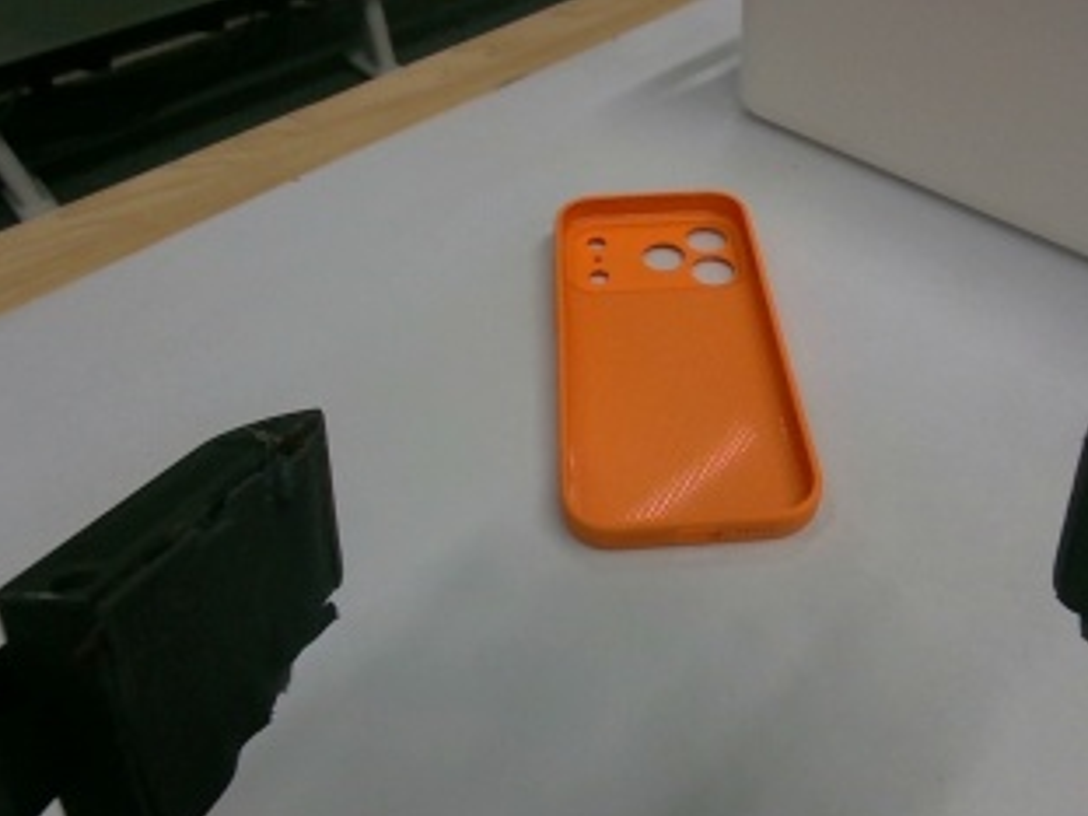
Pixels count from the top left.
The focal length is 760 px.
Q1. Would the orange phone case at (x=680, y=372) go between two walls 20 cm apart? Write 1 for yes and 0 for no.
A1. 1

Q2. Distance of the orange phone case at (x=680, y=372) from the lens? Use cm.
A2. 25.6

